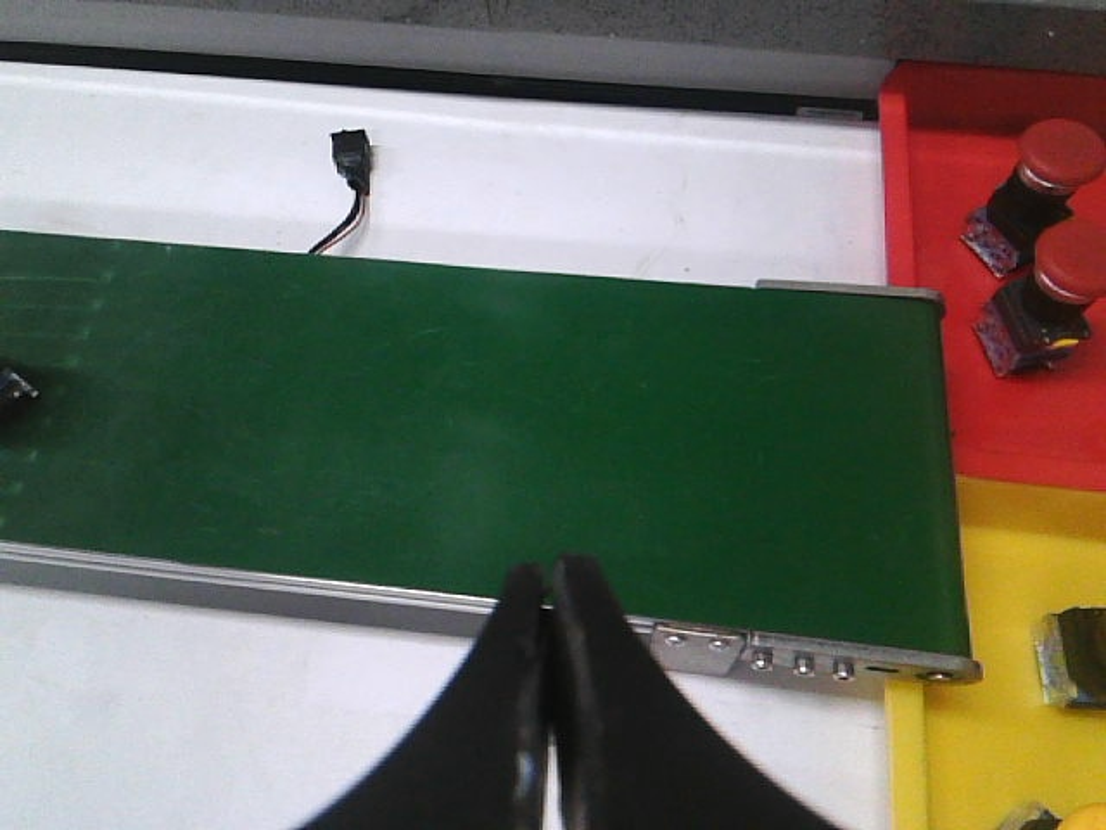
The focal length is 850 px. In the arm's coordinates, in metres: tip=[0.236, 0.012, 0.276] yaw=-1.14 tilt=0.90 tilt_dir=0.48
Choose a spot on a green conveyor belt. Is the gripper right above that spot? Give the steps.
Green conveyor belt: at (405, 424)
Spot straight below the gripper: (608, 793)
Offset right in the image ≈ -0.076 m
Offset up in the image ≈ 0.137 m
Image right, in the arm's axes = (cos(yaw), sin(yaw)) = (cos(-1.14), sin(-1.14)) = (0.418, -0.909)
Image up, in the arm's axes = (-sin(yaw), cos(yaw)) = (0.909, 0.418)
Move = offset right · image right + offset up · image up = -0.076 · (0.418, -0.909) + 0.137 · (0.909, 0.418) = (0.093, 0.126) m
New position = tip + move = (0.236, 0.012) + (0.093, 0.126) = (0.329, 0.138) m
Length of the move = √(0.093² + 0.126²) = 0.157 m
Lined up (within 0.02 m)? 0.157 ≥ 0.02, so no
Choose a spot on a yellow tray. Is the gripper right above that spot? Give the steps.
Yellow tray: at (980, 751)
Spot straight below the gripper: (608, 793)
Offset right in the image ≈ 0.147 m
Offset up in the image ≈ 0.018 m
Image right, in the arm's axes = (cos(yaw), sin(yaw)) = (cos(-1.14), sin(-1.14)) = (0.418, -0.909)
Image up, in the arm's axes = (-sin(yaw), cos(yaw)) = (0.909, 0.418)
Move = offset right · image right + offset up · image up = 0.147 · (0.418, -0.909) + 0.018 · (0.909, 0.418) = (0.078, -0.126) m
New position = tip + move = (0.236, 0.012) + (0.078, -0.126) = (0.314, -0.114) m
Length of the move = √(0.078² + (-0.126)²) = 0.148 m
Lined up (within 0.02 m)? 0.148 ≥ 0.02, so no
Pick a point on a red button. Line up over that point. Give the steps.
Red button: at (1061, 151)
Spot straight below the gripper: (608, 793)
Offset right in the image ≈ 0.218 m
Offset up in the image ≈ 0.255 m
Image right, in the arm's axes = (cos(yaw), sin(yaw)) = (cos(-1.14), sin(-1.14)) = (0.418, -0.909)
Image up, in the arm's axes = (-sin(yaw), cos(yaw)) = (0.909, 0.418)
Move = offset right · image right + offset up · image up = 0.218 · (0.418, -0.909) + 0.255 · (0.909, 0.418) = (0.323, -0.092) m
New position = tip + move = (0.236, 0.012) + (0.323, -0.092) = (0.559, -0.080) m
Length of the move = √(0.323² + (-0.092)²) = 0.336 m
Already lined up (within 0.02 m)? 0.336 ≥ 0.02, so no
